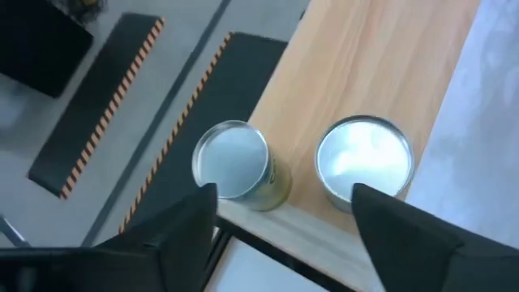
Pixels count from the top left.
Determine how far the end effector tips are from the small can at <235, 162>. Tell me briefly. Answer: Around 106 mm, I'd say.
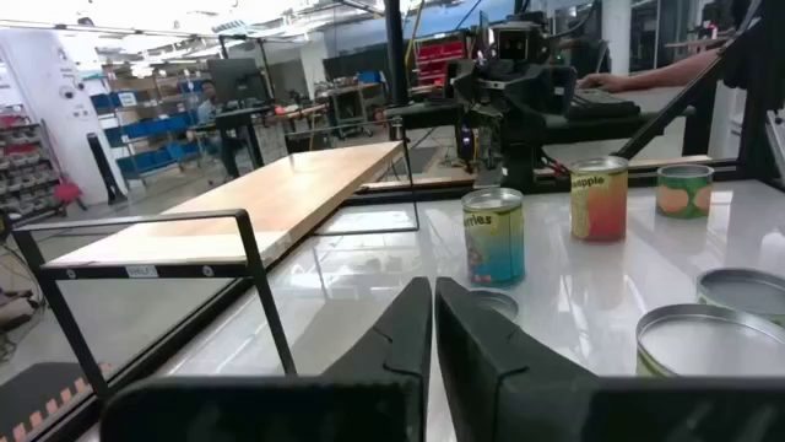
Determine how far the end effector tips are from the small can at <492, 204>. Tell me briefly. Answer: Around 323 mm, I'd say.
